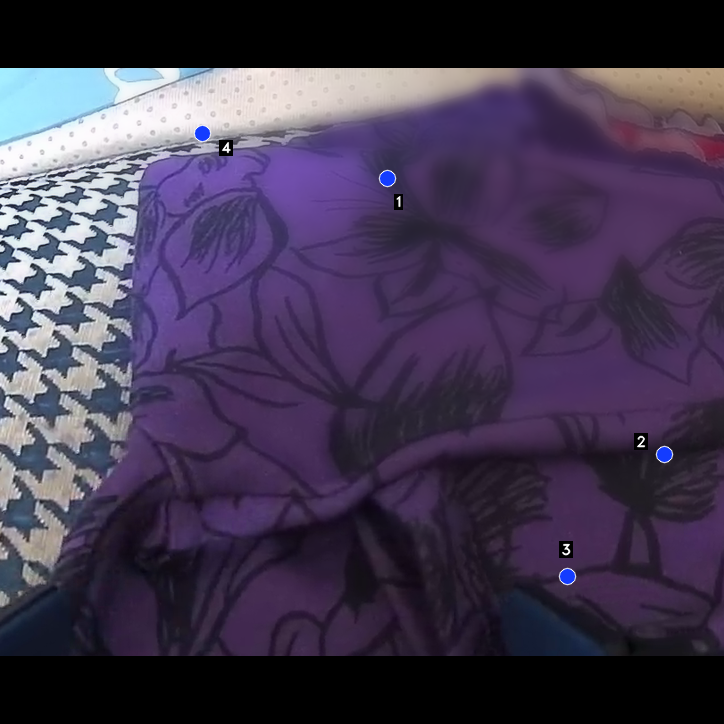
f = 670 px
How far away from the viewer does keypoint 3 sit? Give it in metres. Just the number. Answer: 0.161
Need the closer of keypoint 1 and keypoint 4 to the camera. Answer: keypoint 1
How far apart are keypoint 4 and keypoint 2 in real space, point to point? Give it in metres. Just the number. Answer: 0.266
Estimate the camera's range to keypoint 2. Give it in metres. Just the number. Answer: 0.174
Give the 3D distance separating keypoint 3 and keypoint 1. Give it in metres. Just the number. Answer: 0.150
